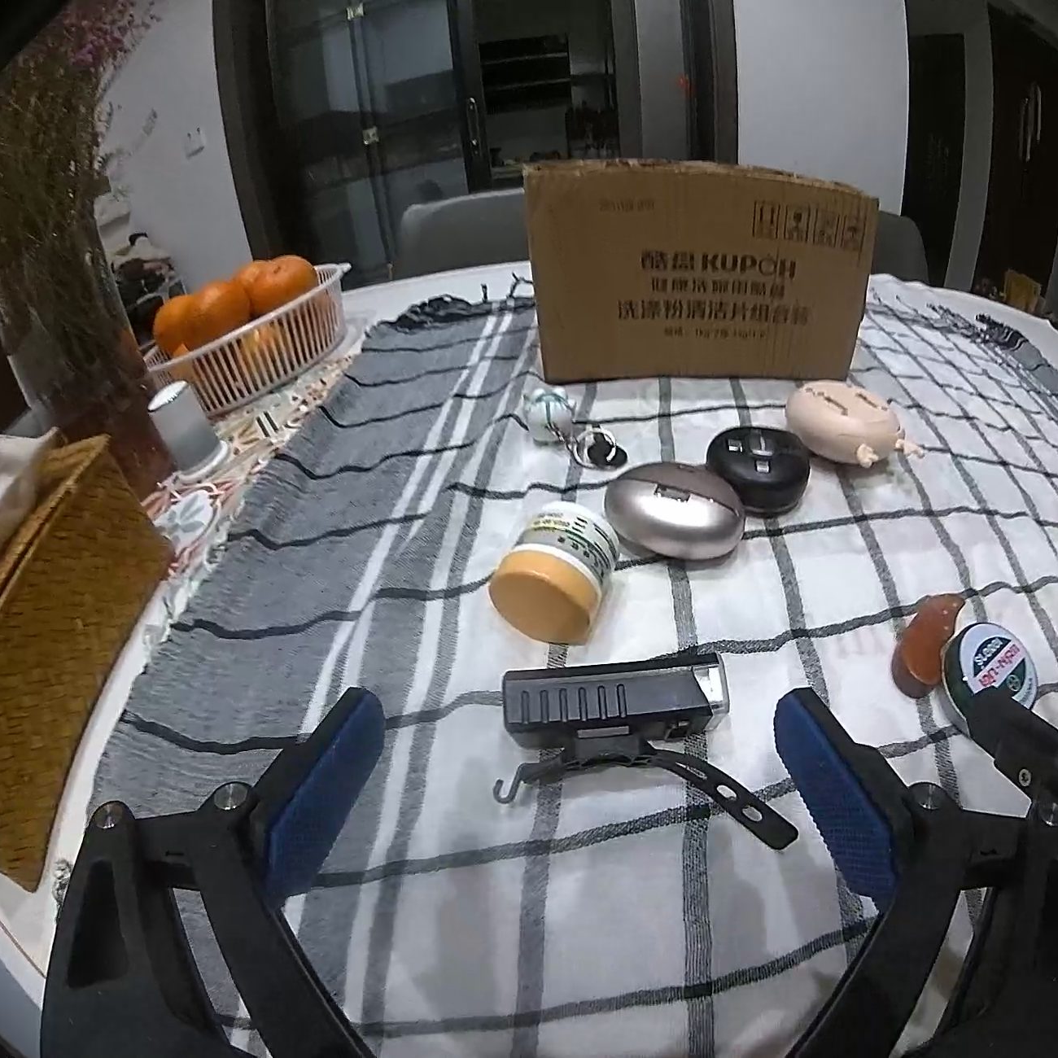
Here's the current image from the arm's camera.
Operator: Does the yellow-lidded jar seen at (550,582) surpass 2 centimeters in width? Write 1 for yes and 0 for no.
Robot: 1
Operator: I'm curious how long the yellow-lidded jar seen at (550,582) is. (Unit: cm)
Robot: 5.3 centimeters
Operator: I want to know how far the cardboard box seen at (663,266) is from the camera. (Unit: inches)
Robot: 10.7 inches
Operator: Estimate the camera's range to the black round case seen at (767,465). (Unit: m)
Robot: 0.224 meters
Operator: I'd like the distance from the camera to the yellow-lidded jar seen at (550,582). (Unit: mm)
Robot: 169 millimeters
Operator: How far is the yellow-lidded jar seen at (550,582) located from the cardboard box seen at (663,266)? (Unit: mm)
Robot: 223 millimeters
